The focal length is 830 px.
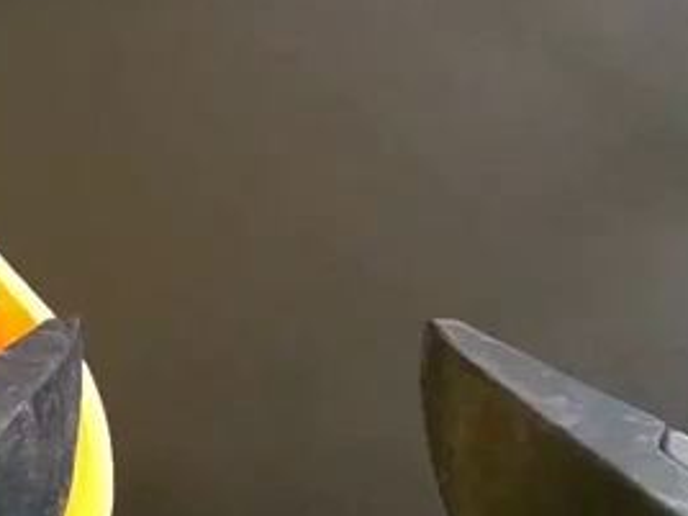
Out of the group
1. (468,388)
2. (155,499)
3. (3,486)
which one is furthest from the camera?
(155,499)

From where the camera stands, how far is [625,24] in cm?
26.9

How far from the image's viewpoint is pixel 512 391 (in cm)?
8.7

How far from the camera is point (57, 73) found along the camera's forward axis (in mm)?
226

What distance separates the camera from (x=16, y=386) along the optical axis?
7.9cm

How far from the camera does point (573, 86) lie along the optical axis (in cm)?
26.0

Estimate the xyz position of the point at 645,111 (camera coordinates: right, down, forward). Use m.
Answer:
(0.086, -0.043, 0.263)

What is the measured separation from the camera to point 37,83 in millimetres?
223

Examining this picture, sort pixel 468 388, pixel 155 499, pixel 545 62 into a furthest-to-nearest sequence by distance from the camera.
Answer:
pixel 545 62 → pixel 155 499 → pixel 468 388

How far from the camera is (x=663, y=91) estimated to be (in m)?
0.266

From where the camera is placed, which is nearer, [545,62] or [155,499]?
[155,499]

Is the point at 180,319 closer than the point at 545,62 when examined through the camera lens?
Yes

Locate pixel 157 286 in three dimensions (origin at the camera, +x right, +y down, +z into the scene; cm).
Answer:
(-5.0, 0.8, 21.7)

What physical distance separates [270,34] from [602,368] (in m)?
0.129

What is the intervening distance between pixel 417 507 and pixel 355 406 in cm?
2.8

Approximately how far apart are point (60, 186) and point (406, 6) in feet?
0.384

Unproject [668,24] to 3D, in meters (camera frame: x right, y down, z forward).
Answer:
(0.097, -0.072, 0.273)

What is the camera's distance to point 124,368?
21.0cm

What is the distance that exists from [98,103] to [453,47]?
0.106 m

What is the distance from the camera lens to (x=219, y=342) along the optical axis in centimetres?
21.7

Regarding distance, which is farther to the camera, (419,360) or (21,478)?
(419,360)

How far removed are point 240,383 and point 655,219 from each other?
127 millimetres

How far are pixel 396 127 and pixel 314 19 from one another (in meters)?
0.041
